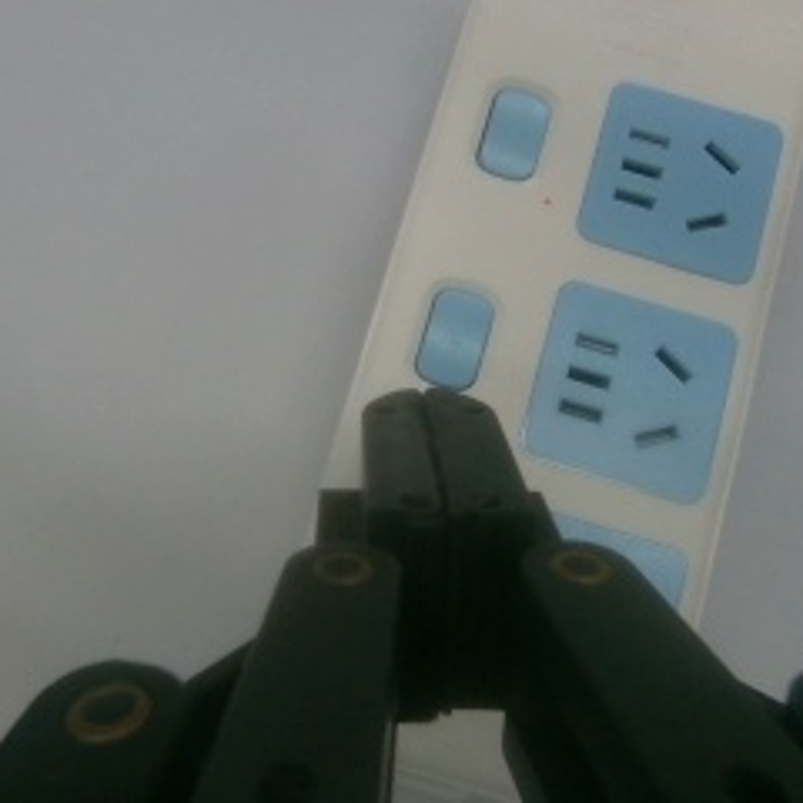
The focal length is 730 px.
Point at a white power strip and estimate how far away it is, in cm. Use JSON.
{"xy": [580, 272], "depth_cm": 13.8}
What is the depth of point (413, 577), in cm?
7.8
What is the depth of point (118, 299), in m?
0.165
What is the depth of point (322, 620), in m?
0.064
